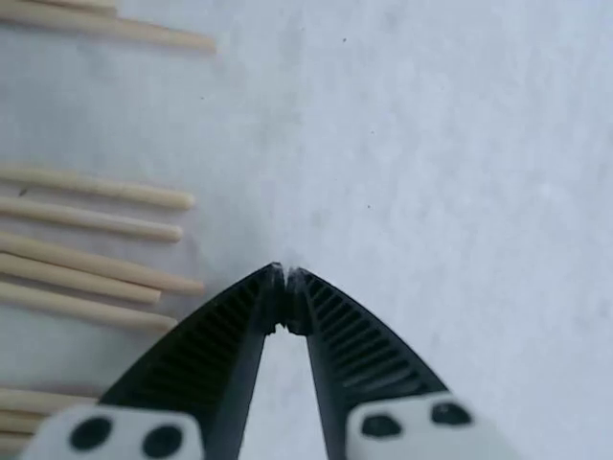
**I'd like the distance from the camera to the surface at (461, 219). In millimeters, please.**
Close to 158 mm.

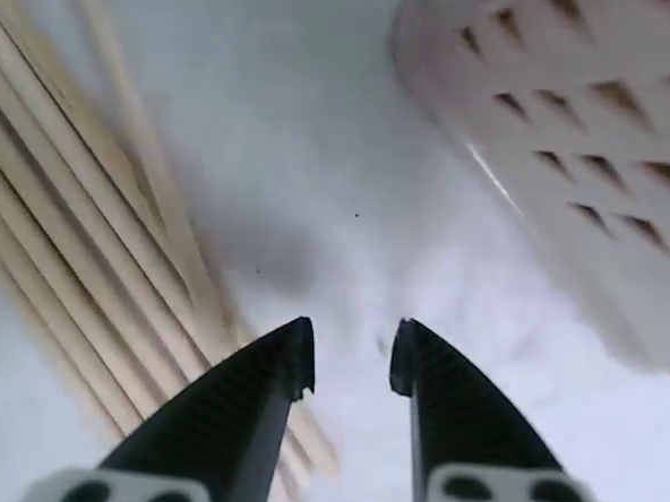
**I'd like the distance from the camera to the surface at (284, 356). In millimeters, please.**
Close to 116 mm.

